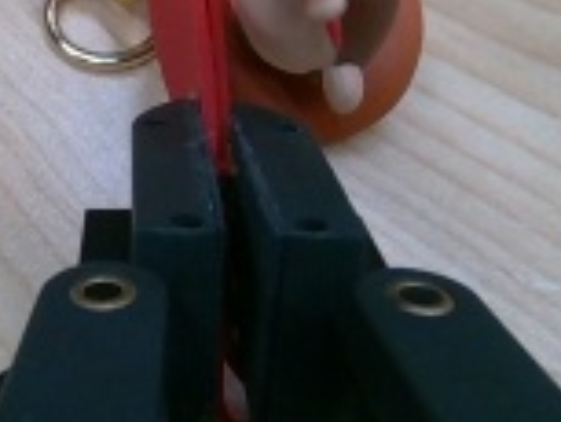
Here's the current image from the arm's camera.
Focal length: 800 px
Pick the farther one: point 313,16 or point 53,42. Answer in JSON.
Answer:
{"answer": "point 53,42"}
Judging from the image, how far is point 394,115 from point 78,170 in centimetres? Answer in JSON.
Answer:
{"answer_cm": 5.5}
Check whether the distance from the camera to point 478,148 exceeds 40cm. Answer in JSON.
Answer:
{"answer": false}
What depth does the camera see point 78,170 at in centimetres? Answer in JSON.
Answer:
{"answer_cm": 12.5}
